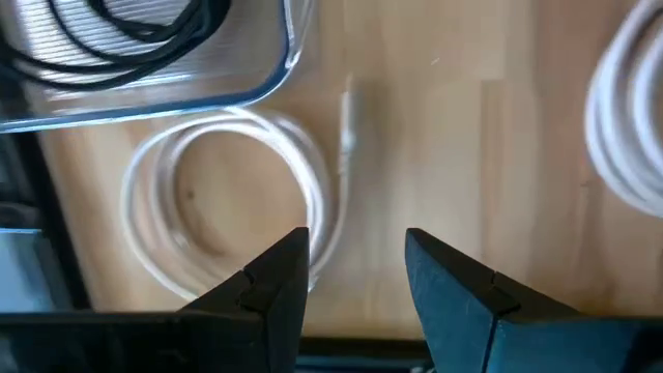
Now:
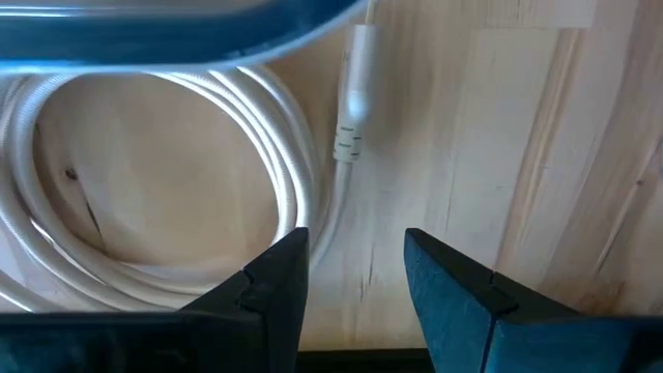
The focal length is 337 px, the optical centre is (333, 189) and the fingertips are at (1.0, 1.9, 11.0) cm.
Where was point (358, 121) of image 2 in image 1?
[350, 148]
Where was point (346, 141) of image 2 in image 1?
[344, 161]
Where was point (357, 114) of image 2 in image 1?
[349, 144]
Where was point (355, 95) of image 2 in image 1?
[347, 133]
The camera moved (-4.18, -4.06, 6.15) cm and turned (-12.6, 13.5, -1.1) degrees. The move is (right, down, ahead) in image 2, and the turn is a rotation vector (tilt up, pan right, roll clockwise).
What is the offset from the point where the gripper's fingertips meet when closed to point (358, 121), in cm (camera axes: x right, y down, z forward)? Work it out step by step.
Match in image 1: (350, 148)
Lens distortion: small
Corrected for the turn = (350, 148) rotated by (12.6, -13.5, 1.1) degrees = (270, 67)
Disparity in x = 270 − 358 = -88 px
Pixels from centre = 270 − 333 = -63 px
Depth = (focal length × move right − pixels from centre × move ahead) ÷ disparity = (337 × (-4.18) − (-63) × 6.15) ÷ (-88) = (-1408.66 − (-387.45)) ÷ (-88) = -1021.21 ÷ (-88) = 11.6 cm
Right of the camera = (x − centre x) × depth ÷ focal length = (358 − 333) × 11.6 ÷ 337 = 0.9 cm
Down from the camera = (y − centre y) × depth ÷ focal length = (121 − 189) × 11.6 ÷ 337 = -2.3 cm
From the fingertips = (right, down, depth) − fingertips = (0.9, -2.3, 11.6) − (1.0, 1.9, 11.0) = (-0.1, -4.2, 0.6) cm
Would the fingertips close on that exact spot? no
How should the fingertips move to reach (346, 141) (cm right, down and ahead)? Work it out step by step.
Match in image 1: (344, 161)
Lens distortion: small
Corrected for the turn = (344, 161) rotated by (12.6, -13.5, 1.1) degrees = (263, 81)
Disparity in x = 263 − 346 = -83 px
Pixels from centre = 263 − 333 = -70 px
Depth = (focal length × move right − pixels from centre × move ahead) ÷ disparity = (337 × (-4.18) − (-70) × 6.15) ÷ (-83) = (-1408.66 − (-430.5)) ÷ (-83) = -978.16 ÷ (-83) = 11.8 cm
Right of the camera = (x − centre x) × depth ÷ focal length = (346 − 333) × 11.8 ÷ 337 = 0.5 cm
Down from the camera = (y − centre y) × depth ÷ focal length = (141 − 189) × 11.8 ÷ 337 = -1.7 cm
From the fingertips = (right, down, depth) − fingertips = (0.5, -1.7, 11.8) − (1.0, 1.9, 11.0) = (-0.5, -3.6, 0.8) cm
Would the fingertips close on that exact spot? no
